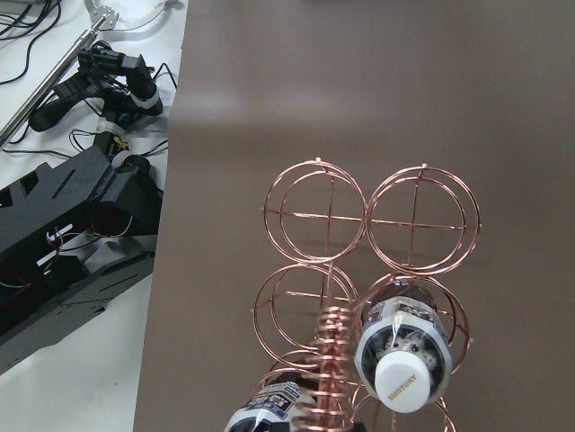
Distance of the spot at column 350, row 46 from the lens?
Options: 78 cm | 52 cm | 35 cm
52 cm
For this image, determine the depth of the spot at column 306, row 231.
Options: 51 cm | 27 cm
51 cm
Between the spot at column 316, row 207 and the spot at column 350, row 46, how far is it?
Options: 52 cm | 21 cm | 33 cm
21 cm
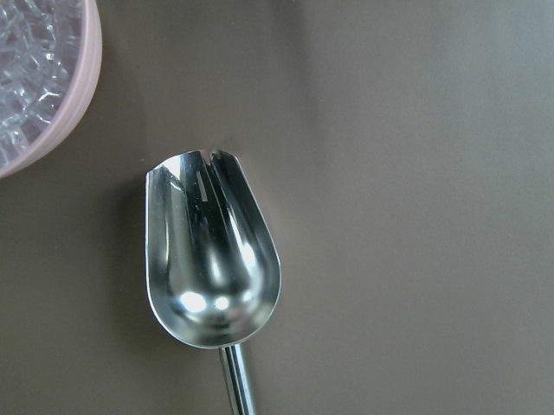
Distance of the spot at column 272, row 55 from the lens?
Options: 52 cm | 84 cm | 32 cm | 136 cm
32 cm
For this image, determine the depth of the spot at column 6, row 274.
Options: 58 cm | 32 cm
32 cm
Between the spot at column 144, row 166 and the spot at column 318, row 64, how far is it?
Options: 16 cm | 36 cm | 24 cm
16 cm
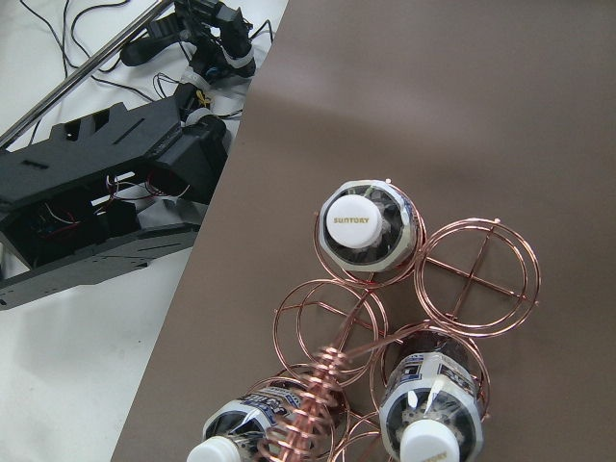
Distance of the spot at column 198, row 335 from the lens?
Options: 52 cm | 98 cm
52 cm
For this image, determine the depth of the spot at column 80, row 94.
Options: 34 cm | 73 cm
73 cm
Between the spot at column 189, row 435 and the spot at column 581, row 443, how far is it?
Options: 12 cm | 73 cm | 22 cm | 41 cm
41 cm
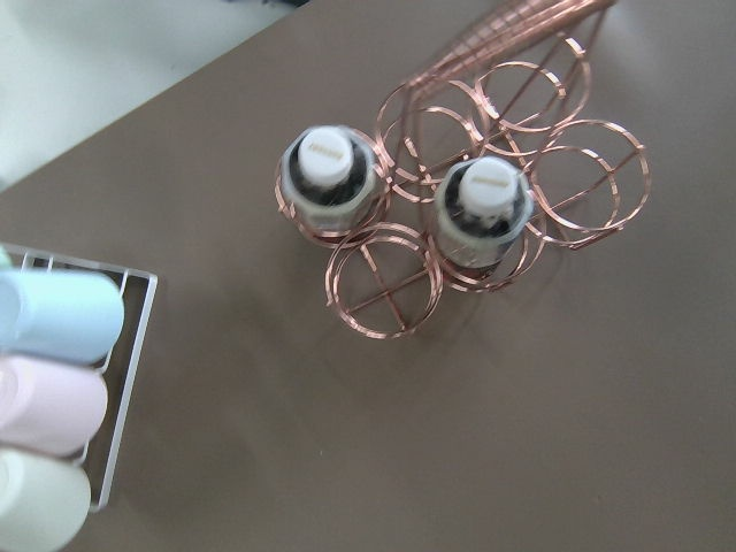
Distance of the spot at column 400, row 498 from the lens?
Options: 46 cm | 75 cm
46 cm
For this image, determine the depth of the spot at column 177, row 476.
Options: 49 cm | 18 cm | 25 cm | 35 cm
49 cm
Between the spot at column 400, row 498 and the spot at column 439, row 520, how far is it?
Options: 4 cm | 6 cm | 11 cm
4 cm
